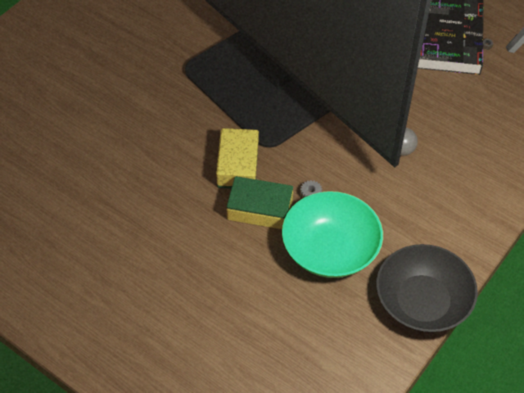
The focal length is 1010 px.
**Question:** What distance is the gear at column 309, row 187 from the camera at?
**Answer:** 1.48 meters

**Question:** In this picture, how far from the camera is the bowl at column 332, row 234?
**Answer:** 1.44 meters

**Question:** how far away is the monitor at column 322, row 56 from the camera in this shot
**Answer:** 1.41 meters

